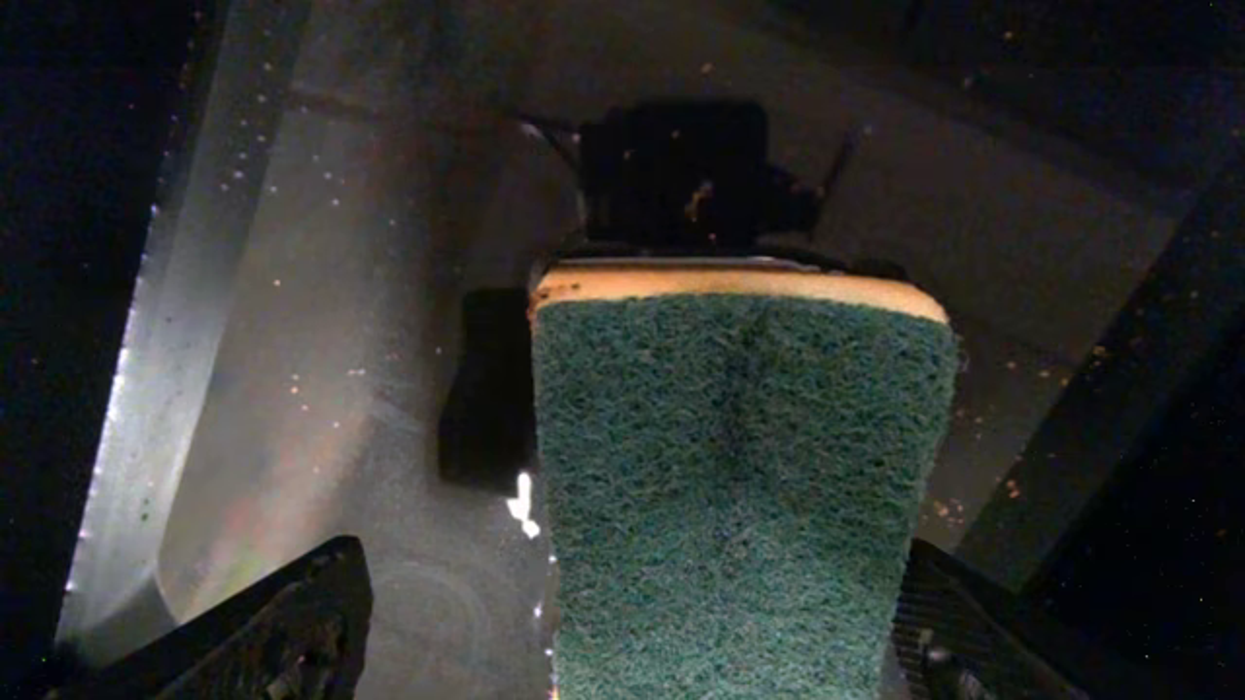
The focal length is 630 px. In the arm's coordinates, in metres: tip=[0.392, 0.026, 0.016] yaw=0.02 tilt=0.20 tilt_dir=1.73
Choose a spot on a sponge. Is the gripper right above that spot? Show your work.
Sponge: at (742, 409)
Going straight down, the gripper lands at: (621, 574)
Offset right in the picture ≈ 0.015 m
Offset up in the picture ≈ 0.031 m
Picture right, in the arm's axes = (cos(yaw), sin(yaw)) = (cos(0.02), sin(0.02)) = (1.000, 0.020)
Picture up, in the arm's axes = (-sin(yaw), cos(yaw)) = (-0.020, 1.000)
Move = offset right × picture right + offset up × picture up = 0.015 × (1.000, 0.020) + 0.031 × (-0.020, 1.000) = (0.014, 0.031) m
Goal = tip + move = (0.392, 0.026) + (0.014, 0.031) = (0.406, 0.057) m
Length of the move = √(0.014² + 0.031²) = 0.034 m
Lined up (within 0.02 m)? 0.034 ≥ 0.02, so no
